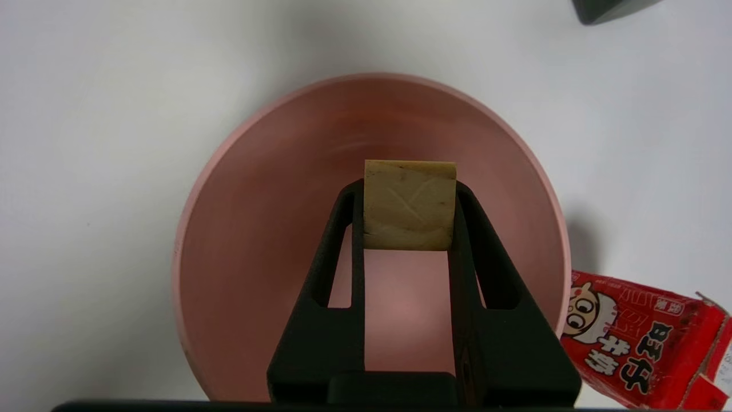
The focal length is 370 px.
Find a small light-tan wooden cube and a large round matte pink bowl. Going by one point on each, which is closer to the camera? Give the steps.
Small light-tan wooden cube: at (409, 206), depth ≈ 11.1 cm
Large round matte pink bowl: at (258, 229), depth ≈ 18.0 cm
Depths: 11.1 < 18.0
Closer: small light-tan wooden cube
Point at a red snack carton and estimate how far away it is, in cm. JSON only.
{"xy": [640, 344], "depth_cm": 14.9}
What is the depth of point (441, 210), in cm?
11.1
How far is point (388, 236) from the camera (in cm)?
11.3
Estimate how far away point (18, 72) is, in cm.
18.5
